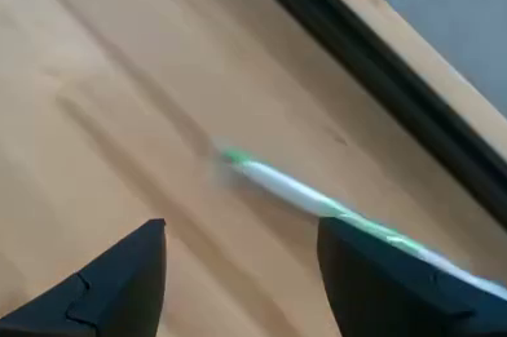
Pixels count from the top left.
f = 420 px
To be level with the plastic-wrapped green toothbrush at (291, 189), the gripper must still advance 5.0 in.
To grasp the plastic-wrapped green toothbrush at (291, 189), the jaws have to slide right.
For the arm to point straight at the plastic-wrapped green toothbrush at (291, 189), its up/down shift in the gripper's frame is 1.8 in down.
